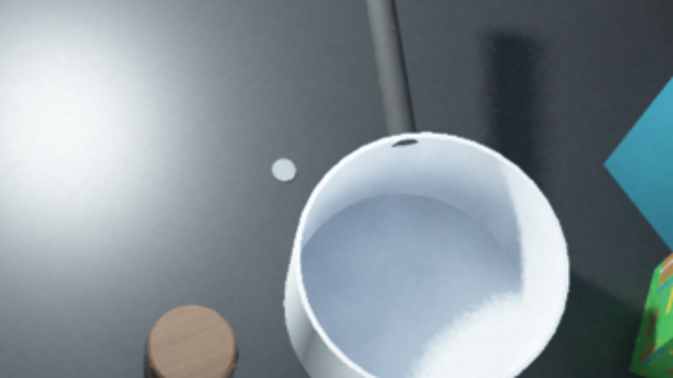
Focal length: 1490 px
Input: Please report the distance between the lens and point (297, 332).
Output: 111.1 centimetres
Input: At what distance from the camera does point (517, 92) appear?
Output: 125.6 centimetres
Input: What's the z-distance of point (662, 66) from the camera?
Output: 128.2 centimetres
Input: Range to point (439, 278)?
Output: 118.4 centimetres
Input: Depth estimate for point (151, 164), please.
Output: 119.2 centimetres
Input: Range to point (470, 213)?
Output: 120.2 centimetres
